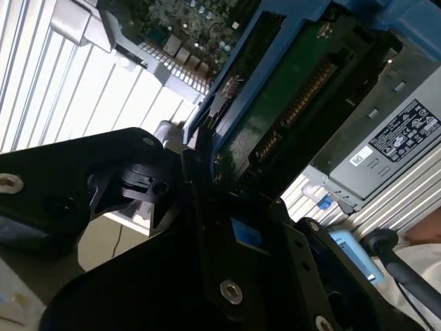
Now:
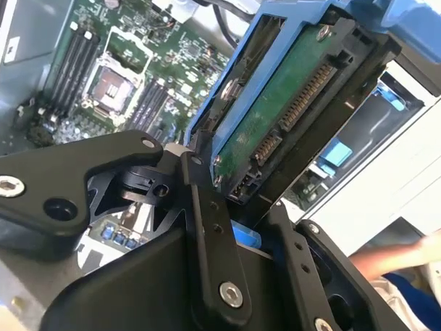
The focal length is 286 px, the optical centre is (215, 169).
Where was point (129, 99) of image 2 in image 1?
out of view
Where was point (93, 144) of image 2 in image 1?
on the gripper
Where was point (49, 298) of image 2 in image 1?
on the gripper
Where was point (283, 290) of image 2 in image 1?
on the gripper
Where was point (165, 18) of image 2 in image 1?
out of view
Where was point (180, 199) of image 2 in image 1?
on the gripper
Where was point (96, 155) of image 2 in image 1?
on the gripper
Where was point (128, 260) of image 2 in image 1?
on the gripper
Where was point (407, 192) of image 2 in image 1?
out of view
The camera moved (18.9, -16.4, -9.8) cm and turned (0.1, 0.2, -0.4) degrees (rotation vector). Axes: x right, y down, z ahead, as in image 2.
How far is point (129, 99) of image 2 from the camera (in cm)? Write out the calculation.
Same point in image 1: out of view, so can't triangulate
Depth ≈ 45.3 cm
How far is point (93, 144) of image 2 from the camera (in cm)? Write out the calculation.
Same point in image 1: it moves with the camera, so can't triangulate
Depth ≈ 8.7 cm
